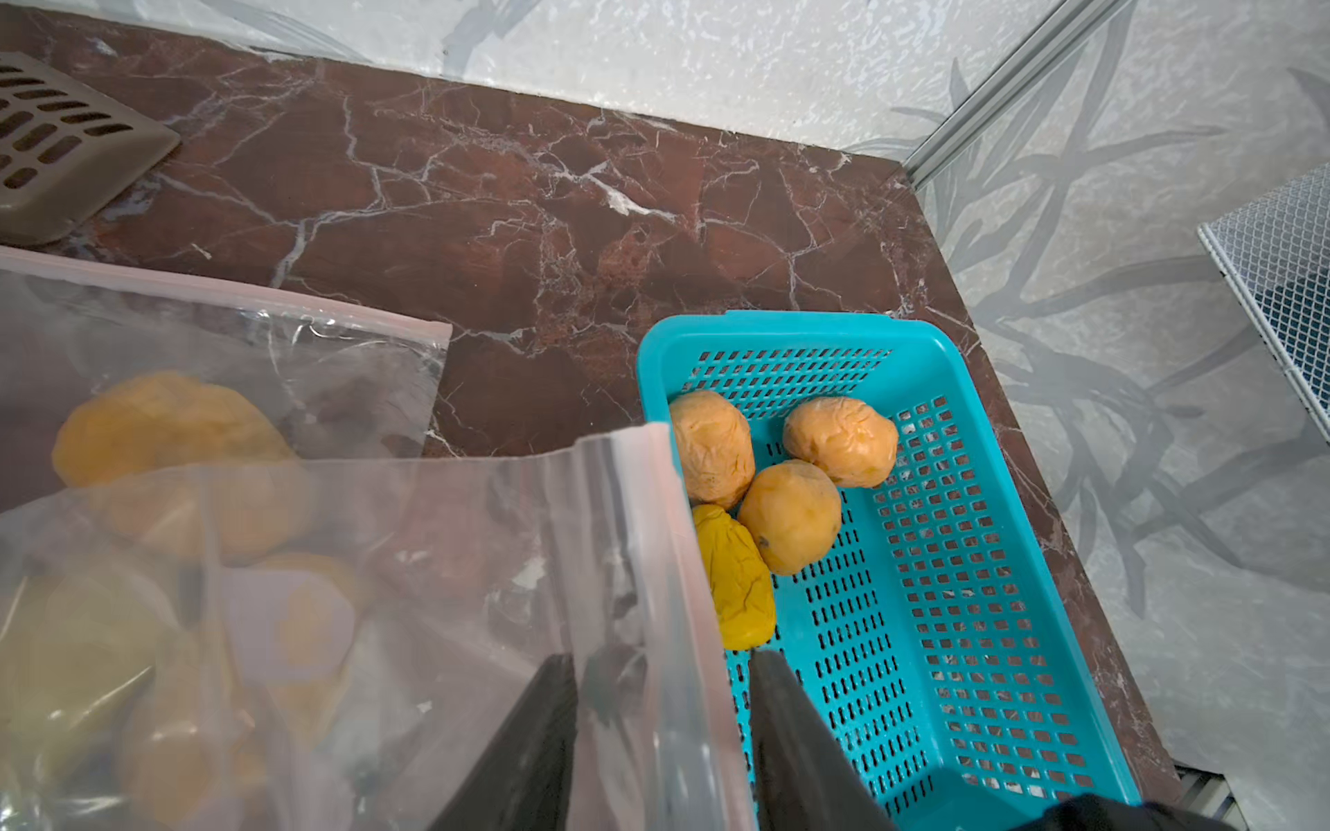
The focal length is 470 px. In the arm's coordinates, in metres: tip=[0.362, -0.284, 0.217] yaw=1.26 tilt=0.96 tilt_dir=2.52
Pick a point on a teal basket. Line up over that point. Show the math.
Teal basket: at (971, 576)
Going straight down, the gripper lands at: (662, 676)
Offset right in the picture ~ 0.295 m
Offset up in the picture ~ 0.045 m
Picture right, in the arm's axes = (cos(yaw), sin(yaw)) = (cos(1.26), sin(1.26)) = (0.306, 0.952)
Picture up, in the arm's axes = (-sin(yaw), cos(yaw)) = (-0.952, 0.306)
Move = offset right * picture right + offset up * picture up = 0.295 * (0.306, 0.952) + 0.045 * (-0.952, 0.306) = (0.047, 0.295) m
Goal = tip + move = (0.362, -0.284) + (0.047, 0.295) = (0.409, 0.011) m
Distance to move = sqrt(0.047**2 + 0.295**2) = 0.299 m
Already lined up (within 0.02 m)? 0.299 >= 0.02, so no
